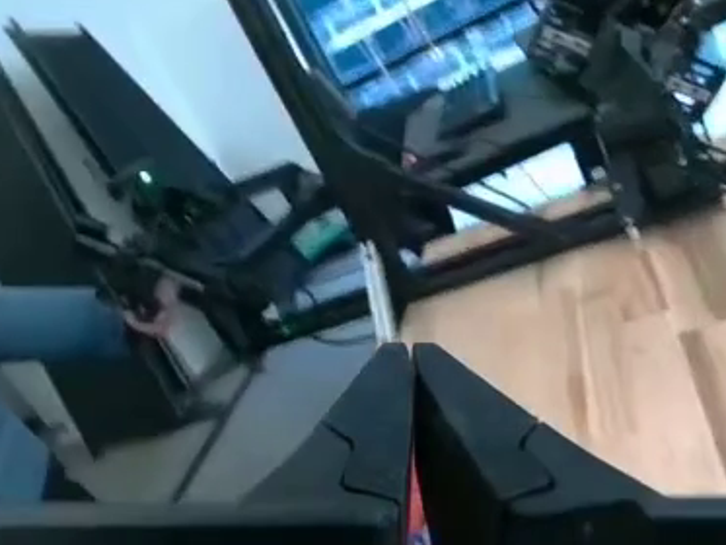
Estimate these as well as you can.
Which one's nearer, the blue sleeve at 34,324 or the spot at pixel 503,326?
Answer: The spot at pixel 503,326
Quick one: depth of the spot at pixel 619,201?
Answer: Roughly 77 cm
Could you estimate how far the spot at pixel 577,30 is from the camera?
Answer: Roughly 57 cm
